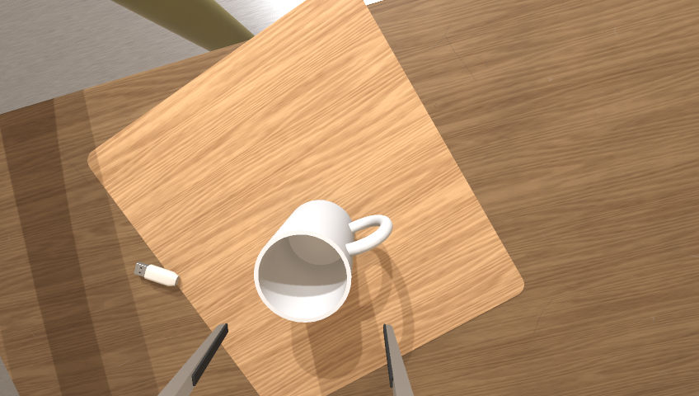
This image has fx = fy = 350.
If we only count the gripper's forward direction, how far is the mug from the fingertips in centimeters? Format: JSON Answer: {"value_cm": 18.2}
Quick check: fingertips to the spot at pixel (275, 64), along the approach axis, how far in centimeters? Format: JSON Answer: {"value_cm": 19.1}
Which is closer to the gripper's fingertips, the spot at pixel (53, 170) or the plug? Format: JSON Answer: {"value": "plug"}
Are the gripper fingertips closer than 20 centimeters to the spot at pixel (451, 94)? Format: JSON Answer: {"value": false}
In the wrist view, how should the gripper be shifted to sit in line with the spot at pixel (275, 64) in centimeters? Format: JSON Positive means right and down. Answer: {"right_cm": -5.1, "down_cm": -14.1}
